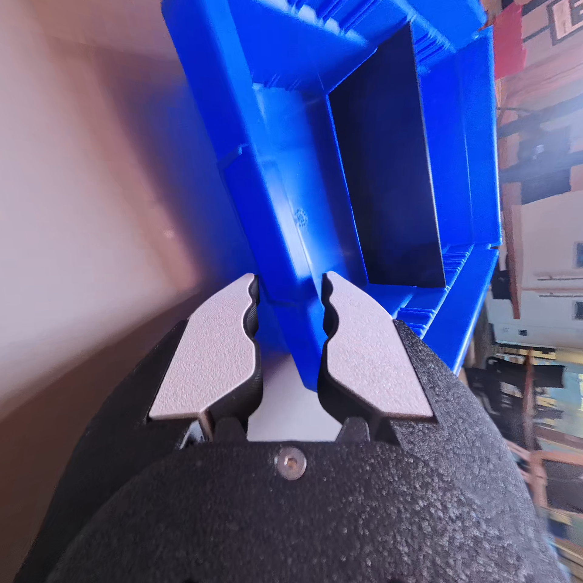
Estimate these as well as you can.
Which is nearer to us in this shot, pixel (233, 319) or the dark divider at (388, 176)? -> It's pixel (233, 319).
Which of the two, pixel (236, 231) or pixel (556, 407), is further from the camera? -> Probably pixel (556, 407).
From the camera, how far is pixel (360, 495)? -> Around 45 millimeters.
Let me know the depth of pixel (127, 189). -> I'd estimate 118 millimeters.
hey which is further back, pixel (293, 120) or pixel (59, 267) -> pixel (293, 120)
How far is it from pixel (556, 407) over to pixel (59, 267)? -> The distance is about 6355 millimeters.
